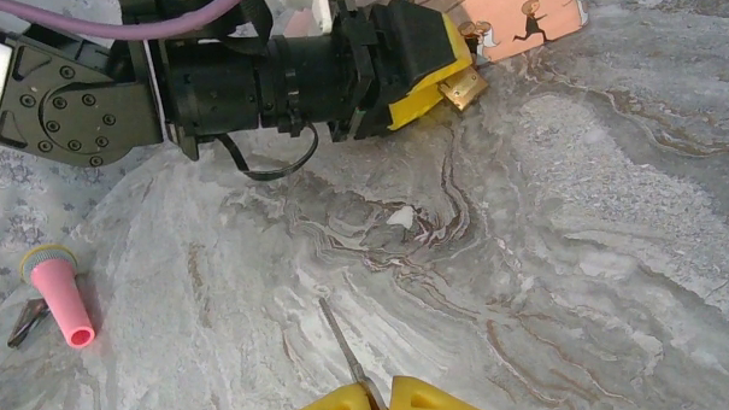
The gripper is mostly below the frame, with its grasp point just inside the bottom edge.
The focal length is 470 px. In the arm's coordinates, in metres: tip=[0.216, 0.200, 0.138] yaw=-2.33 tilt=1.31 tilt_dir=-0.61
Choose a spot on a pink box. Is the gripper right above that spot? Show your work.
Pink box: pixel (516, 3)
Going straight down, the gripper lands: below the picture
Error right in the picture ~ 0.081 m
Error up in the picture ~ 0.304 m
Picture right, in the arm's axes = (cos(yaw), sin(yaw)) = (cos(-2.33), sin(-2.33)) = (-0.688, -0.725)
Picture up, in the arm's axes = (-sin(yaw), cos(yaw)) = (0.725, -0.688)
Move = error right * picture right + error up * picture up = 0.081 * (-0.688, -0.725) + 0.304 * (0.725, -0.688) = (0.165, -0.268) m
Goal = tip + move = (0.216, 0.200) + (0.165, -0.268) = (0.381, -0.068) m
Length of the move = sqrt(0.165**2 + (-0.268)**2) = 0.315 m
Lined up (within 0.02 m)? 0.315 >= 0.02, so no
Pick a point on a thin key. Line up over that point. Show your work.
Thin key: pixel (345, 350)
Going straight down, the gripper lands: below the picture
Error right in the picture ~ -0.085 m
Error up in the picture ~ 0.107 m
Picture right, in the arm's axes = (cos(yaw), sin(yaw)) = (cos(-2.33), sin(-2.33)) = (-0.688, -0.725)
Picture up, in the arm's axes = (-sin(yaw), cos(yaw)) = (0.725, -0.688)
Move = error right * picture right + error up * picture up = -0.085 * (-0.688, -0.725) + 0.107 * (0.725, -0.688) = (0.136, -0.012) m
Goal = tip + move = (0.216, 0.200) + (0.136, -0.012) = (0.352, 0.188) m
Length of the move = sqrt(0.136**2 + (-0.012)**2) = 0.137 m
Lined up already (within 0.02 m)? 0.137 >= 0.02, so no
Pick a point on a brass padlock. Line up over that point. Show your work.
Brass padlock: pixel (464, 88)
Going straight down, the gripper lands: below the picture
Error right in the picture ~ 0.026 m
Error up in the picture ~ 0.279 m
Picture right, in the arm's axes = (cos(yaw), sin(yaw)) = (cos(-2.33), sin(-2.33)) = (-0.688, -0.725)
Picture up, in the arm's axes = (-sin(yaw), cos(yaw)) = (0.725, -0.688)
Move = error right * picture right + error up * picture up = 0.026 * (-0.688, -0.725) + 0.279 * (0.725, -0.688) = (0.184, -0.211) m
Goal = tip + move = (0.216, 0.200) + (0.184, -0.211) = (0.400, -0.011) m
Length of the move = sqrt(0.184**2 + (-0.211)**2) = 0.280 m
Lined up already (within 0.02 m)? 0.280 >= 0.02, so no
